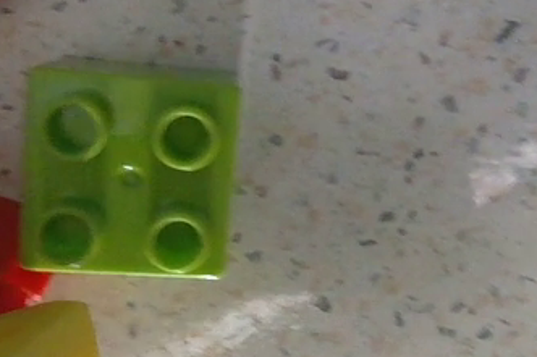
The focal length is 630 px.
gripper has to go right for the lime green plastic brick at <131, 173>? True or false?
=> False
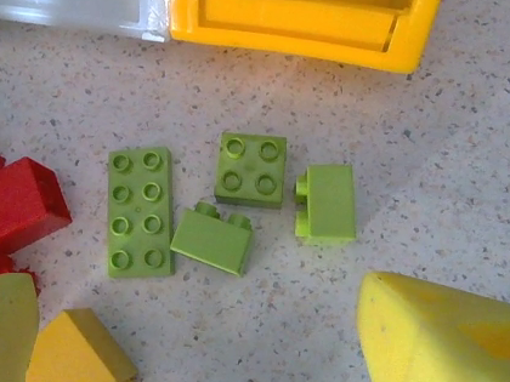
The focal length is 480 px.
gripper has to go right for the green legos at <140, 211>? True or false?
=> False
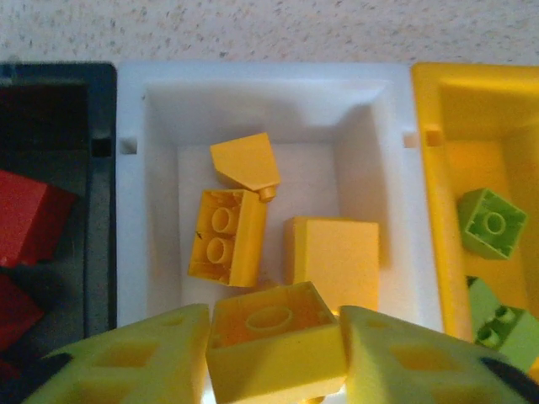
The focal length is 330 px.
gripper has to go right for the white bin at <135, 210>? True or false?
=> False
